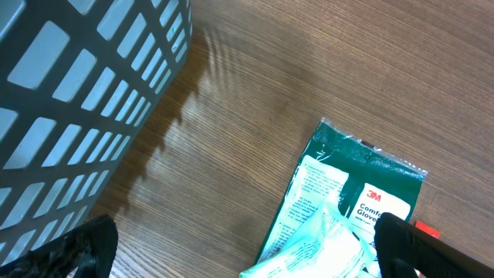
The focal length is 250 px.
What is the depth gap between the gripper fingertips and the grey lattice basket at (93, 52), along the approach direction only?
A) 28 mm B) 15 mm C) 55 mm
C
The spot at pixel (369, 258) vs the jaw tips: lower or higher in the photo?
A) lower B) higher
A
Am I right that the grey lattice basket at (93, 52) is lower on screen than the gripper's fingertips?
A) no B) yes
A
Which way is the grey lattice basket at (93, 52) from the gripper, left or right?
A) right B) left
B
